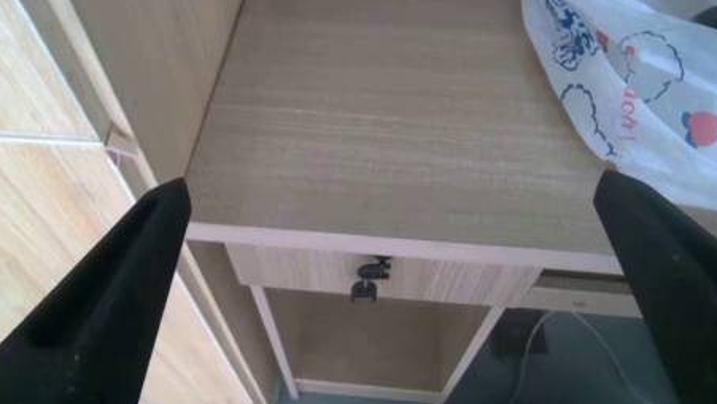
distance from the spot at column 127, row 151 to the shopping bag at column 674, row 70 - 38.2cm
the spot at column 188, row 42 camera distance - 42.1cm
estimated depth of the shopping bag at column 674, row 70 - 38.8cm
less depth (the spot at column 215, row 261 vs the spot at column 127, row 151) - the spot at column 127, row 151
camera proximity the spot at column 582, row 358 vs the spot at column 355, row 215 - the spot at column 355, row 215
